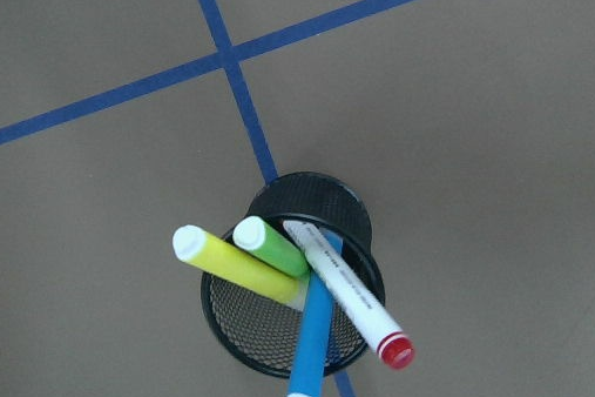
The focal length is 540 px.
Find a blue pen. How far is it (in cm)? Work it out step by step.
Position in the image: (305, 384)
Edges: (298, 342), (326, 347)
Size in pixels = √((326 - 298)² + (347 - 342)²) = 28 px
Physical size ≈ 1.3 cm
Depth = focal length · physical size / size in pixels = 540 · 1.3 / 28 = 25.1 cm
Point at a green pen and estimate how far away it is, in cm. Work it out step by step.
Position in the image: (256, 237)
Edges: (264, 261), (281, 235)
Size in pixels = √((281 - 264)² + (261 - 235)²) = 31 px
Physical size ≈ 1.4 cm
Depth = focal length · physical size / size in pixels = 540 · 1.4 / 31 = 24.4 cm
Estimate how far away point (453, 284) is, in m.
0.351
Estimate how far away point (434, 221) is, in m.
0.343
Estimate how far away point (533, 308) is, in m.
0.348
